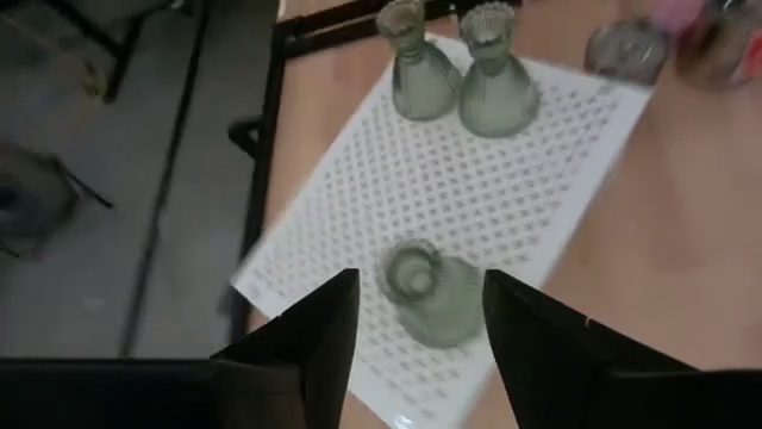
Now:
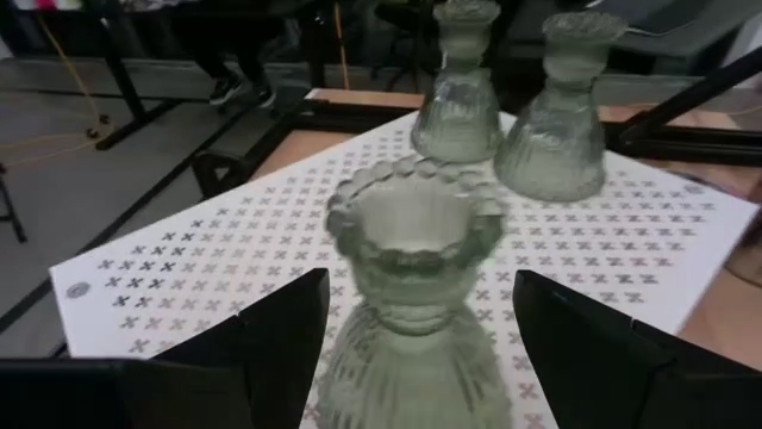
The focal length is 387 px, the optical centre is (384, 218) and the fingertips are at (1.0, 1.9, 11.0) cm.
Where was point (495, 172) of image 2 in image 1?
[462, 119]
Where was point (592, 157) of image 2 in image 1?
[526, 81]
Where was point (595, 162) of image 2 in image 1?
[530, 84]
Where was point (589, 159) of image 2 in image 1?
[525, 82]
